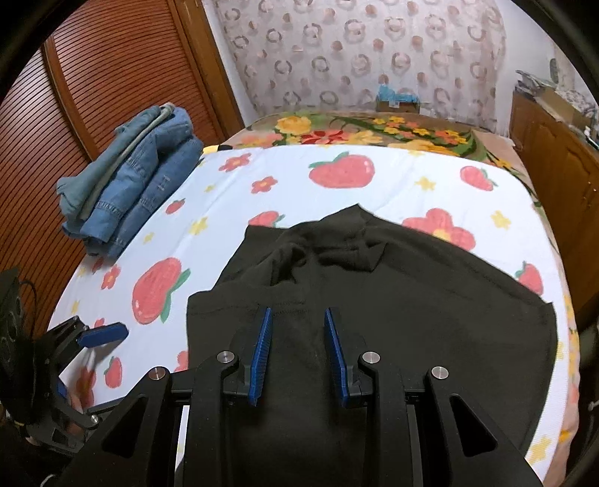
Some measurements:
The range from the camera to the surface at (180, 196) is 11.5 in.
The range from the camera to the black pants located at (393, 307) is 5.1 in.
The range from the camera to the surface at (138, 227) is 10.3 in.
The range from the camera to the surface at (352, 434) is 3.5 in.
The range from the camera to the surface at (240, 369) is 2.9 in.
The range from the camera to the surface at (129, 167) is 9.5 in.
